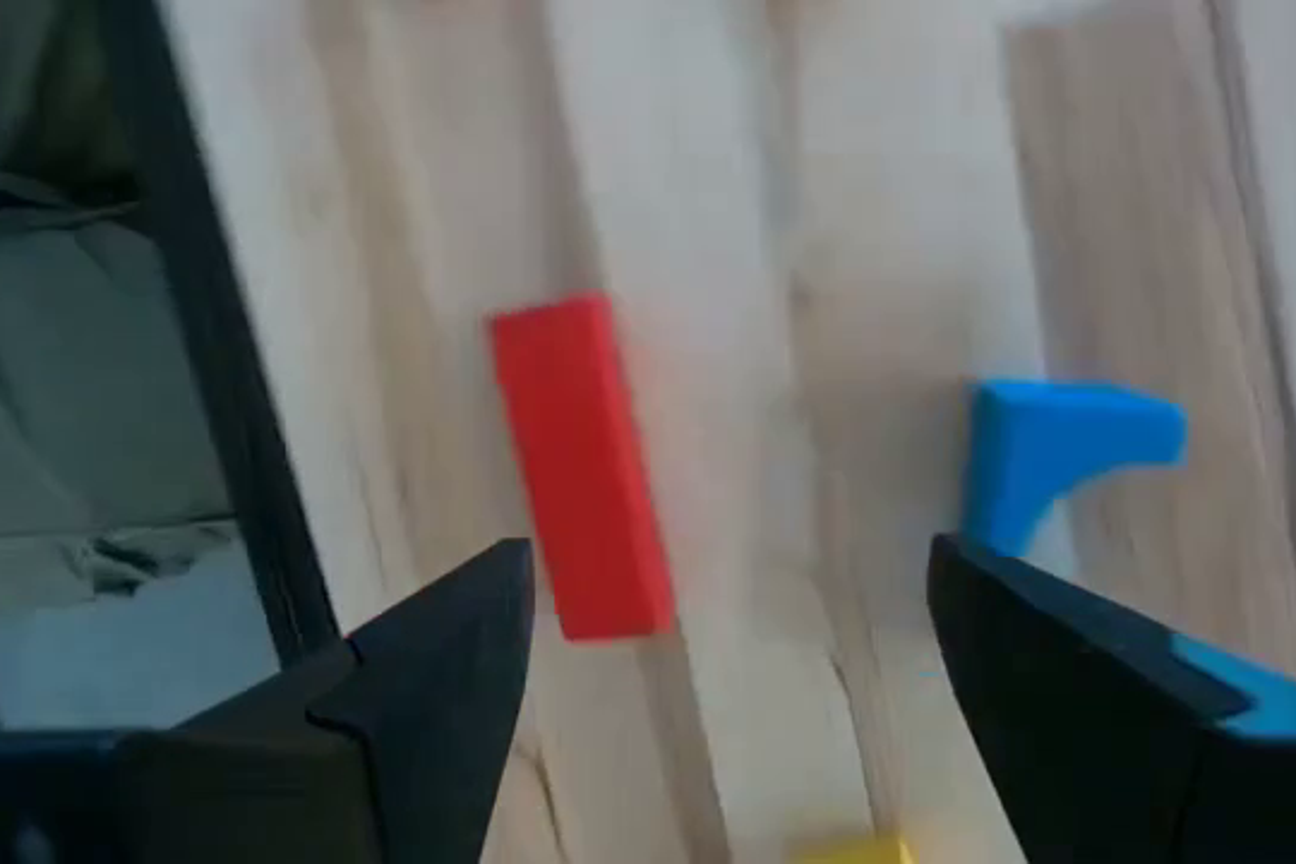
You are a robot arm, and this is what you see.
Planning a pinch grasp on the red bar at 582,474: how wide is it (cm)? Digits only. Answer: 2.8
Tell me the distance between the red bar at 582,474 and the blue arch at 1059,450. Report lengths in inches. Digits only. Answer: 3.8
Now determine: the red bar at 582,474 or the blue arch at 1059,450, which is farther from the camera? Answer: red bar
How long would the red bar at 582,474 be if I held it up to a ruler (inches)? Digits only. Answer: 3.1
